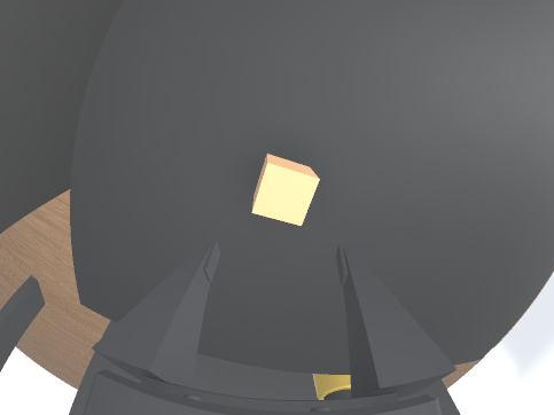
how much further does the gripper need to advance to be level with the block Around 5.9 cm.
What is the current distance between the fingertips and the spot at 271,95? Around 13.0 cm.
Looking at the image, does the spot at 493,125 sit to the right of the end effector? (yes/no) Yes.
